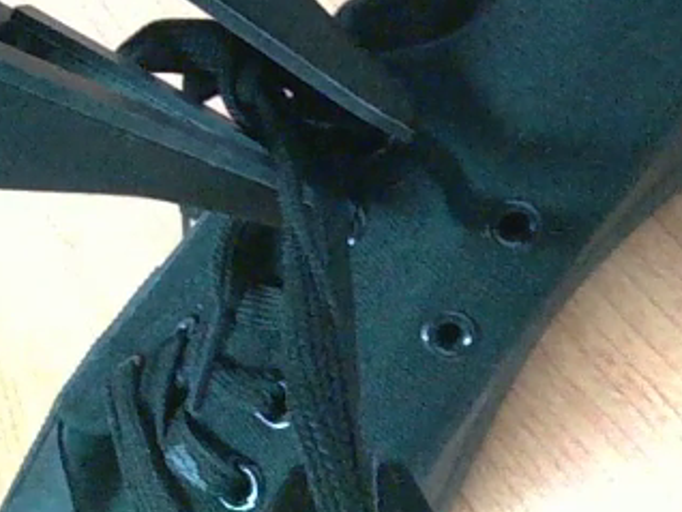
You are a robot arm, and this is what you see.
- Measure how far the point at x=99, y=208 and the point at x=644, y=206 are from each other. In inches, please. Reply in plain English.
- Measured in 3D, the distance from the point at x=99, y=208 to the point at x=644, y=206 is 6.7 inches.
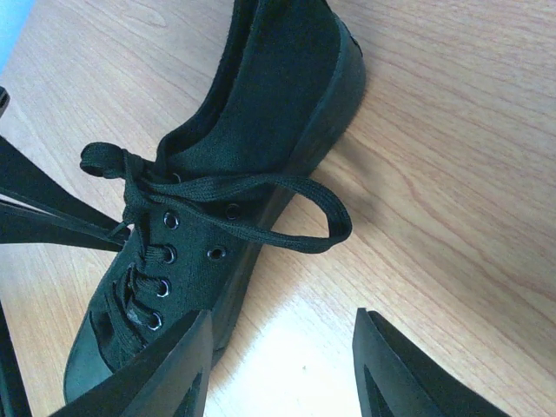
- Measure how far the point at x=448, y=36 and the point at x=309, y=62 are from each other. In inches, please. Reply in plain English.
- Measured in 3D, the distance from the point at x=448, y=36 to the point at x=309, y=62 is 2.6 inches.
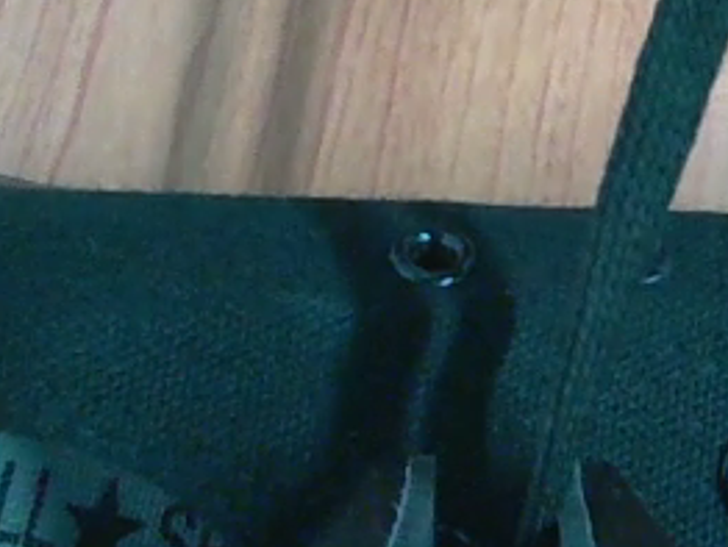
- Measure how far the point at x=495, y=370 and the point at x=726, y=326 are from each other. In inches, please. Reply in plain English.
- Measured in 3D, the distance from the point at x=495, y=370 to the point at x=726, y=326 is 1.0 inches.
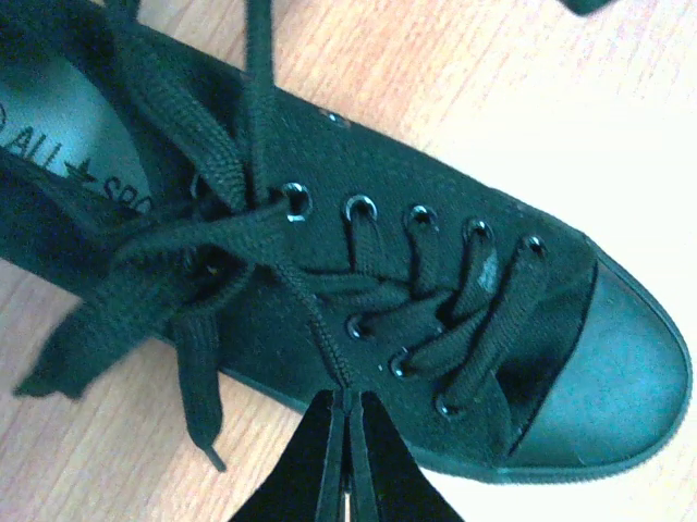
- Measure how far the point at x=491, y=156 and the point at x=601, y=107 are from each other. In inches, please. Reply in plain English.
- Measured in 3D, the distance from the point at x=491, y=156 to the point at x=601, y=107 is 2.0 inches.
